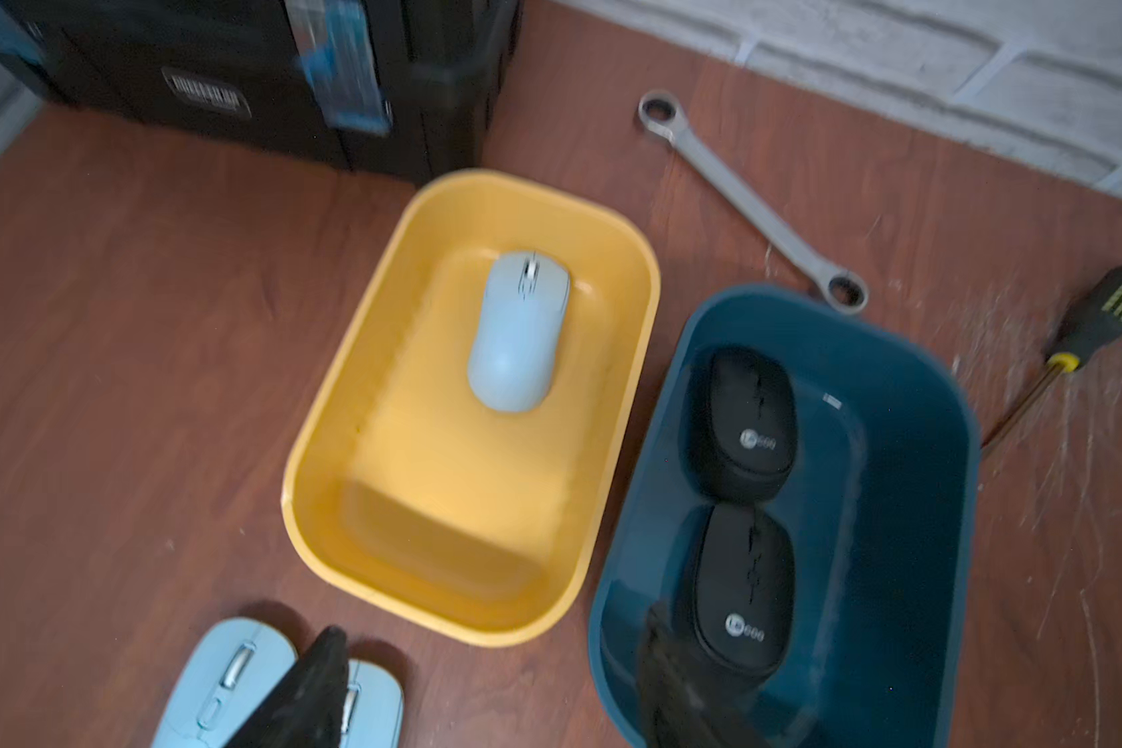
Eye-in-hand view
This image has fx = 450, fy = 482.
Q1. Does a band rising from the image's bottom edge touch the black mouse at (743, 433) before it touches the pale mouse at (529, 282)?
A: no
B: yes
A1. B

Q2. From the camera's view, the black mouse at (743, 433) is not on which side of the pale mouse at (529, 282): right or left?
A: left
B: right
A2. A

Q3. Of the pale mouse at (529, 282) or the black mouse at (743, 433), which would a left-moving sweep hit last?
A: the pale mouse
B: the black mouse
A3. A

